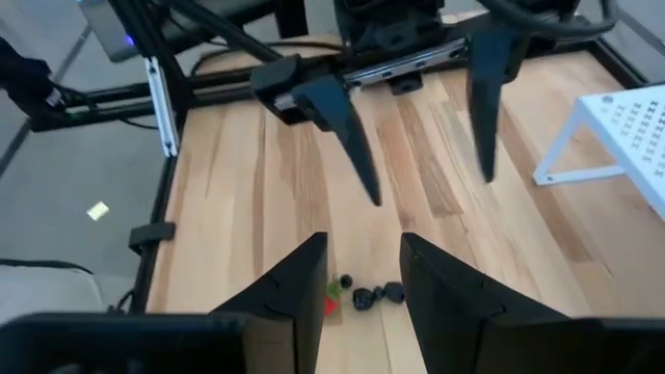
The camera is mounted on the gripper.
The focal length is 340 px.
I need to know which of point 31,179 and point 434,166 is farther from the camera.
Point 31,179.
How distant is point 154,205 from point 31,179?
Approx. 52.5 inches.
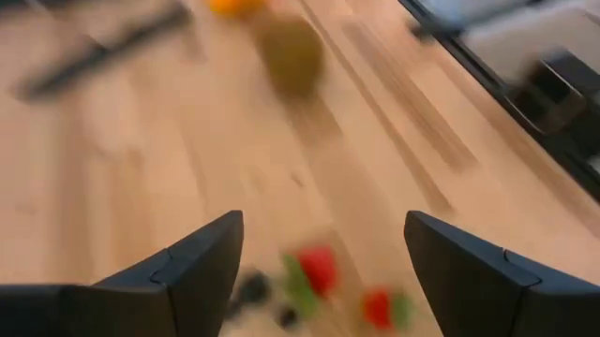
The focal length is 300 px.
How distant is point 149,31 from point 123,238?
Approx. 10.0 inches.
